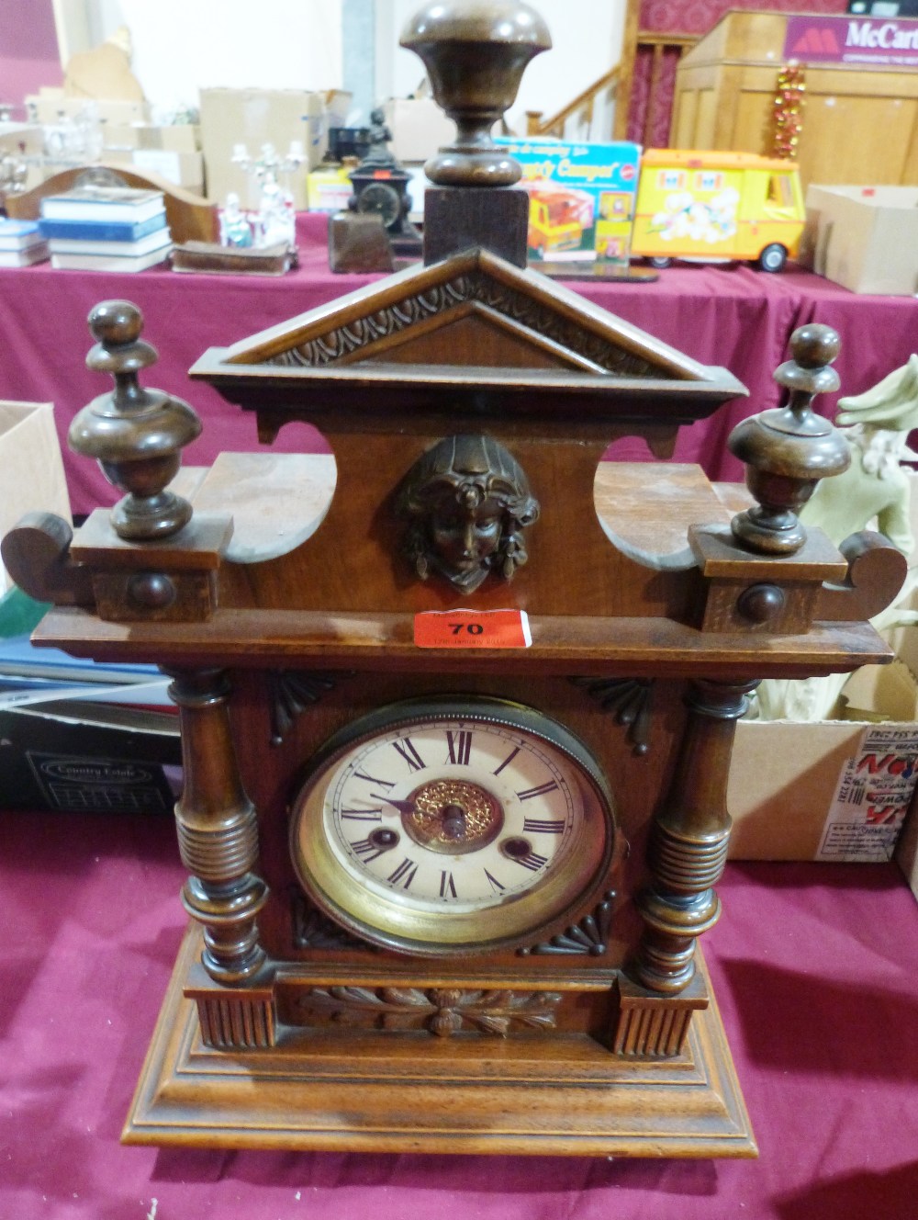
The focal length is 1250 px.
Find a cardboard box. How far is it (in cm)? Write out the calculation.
Position in the image: (578, 197)
Opposite edges: (545, 141), (620, 265)
Apparent size = sqrt((620 - 545)^2 + (265 - 141)^2) = 145 px
Actual size: about 24.8 cm
Depth = focal length * actual size / apparent size = 1250 * 24.8 / 145 = 213.8 cm
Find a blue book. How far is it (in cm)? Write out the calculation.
Position in the image: (103, 230)
Opposite edges: (41, 231), (164, 227)
Apparent size = sqrt((164 - 41)^2 + (231 - 227)^2) = 123 px
Actual size: about 20.2 cm
Depth = focal length * actual size / apparent size = 1250 * 20.2 / 123 = 205.3 cm
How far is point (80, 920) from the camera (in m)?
1.525
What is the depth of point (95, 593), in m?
1.137
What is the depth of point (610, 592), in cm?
115.2
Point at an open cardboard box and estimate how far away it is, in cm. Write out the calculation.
Position in the image: (261, 130)
Opposite edges: (204, 159), (349, 104)
Apparent size = sqrt((349 - 204)^2 + (159 - 104)^2) = 155 px
Actual size: about 32.6 cm
Depth = focal length * actual size / apparent size = 1250 * 32.6 / 155 = 262.9 cm
